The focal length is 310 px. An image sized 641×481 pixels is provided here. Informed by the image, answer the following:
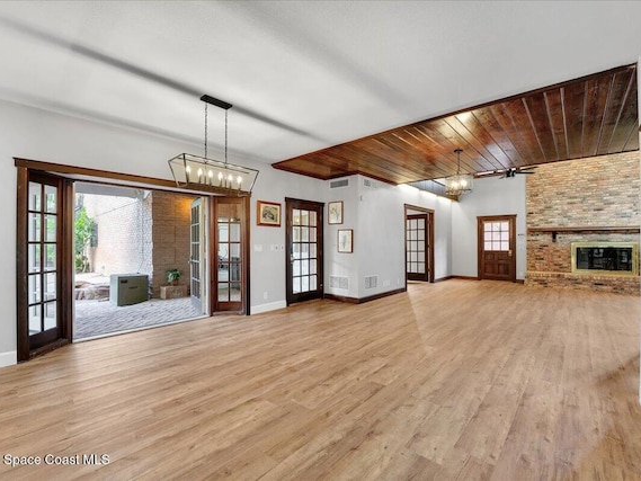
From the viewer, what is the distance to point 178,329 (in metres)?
4.43

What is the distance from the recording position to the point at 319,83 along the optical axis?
9.47ft

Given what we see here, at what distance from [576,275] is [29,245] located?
10699mm

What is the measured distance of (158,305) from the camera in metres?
6.24

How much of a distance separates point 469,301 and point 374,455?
5323 millimetres

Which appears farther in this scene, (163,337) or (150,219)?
(150,219)

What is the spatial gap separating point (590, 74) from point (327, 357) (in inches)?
138

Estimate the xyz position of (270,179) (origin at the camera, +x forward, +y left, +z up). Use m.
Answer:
(5.74, 0.91, 1.12)

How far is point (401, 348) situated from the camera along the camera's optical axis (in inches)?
141

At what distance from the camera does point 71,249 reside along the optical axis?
385 centimetres

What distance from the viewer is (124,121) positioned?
3714 mm

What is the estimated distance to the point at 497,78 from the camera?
9.06 feet

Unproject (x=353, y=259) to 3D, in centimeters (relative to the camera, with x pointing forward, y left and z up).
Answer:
(630, -66, -39)

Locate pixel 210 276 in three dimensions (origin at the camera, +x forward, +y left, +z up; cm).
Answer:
(521, 184, -60)

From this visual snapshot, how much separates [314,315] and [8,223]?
396 centimetres

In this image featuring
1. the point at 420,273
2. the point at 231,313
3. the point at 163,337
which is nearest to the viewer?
the point at 163,337

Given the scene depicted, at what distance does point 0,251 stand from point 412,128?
4709 millimetres

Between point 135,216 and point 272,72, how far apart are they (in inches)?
289

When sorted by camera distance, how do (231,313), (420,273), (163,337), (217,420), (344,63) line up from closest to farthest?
(217,420) < (344,63) < (163,337) < (231,313) < (420,273)

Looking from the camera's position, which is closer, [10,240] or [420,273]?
[10,240]

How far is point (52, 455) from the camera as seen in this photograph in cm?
181

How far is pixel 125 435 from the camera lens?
1996 millimetres

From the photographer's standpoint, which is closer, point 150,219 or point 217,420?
point 217,420
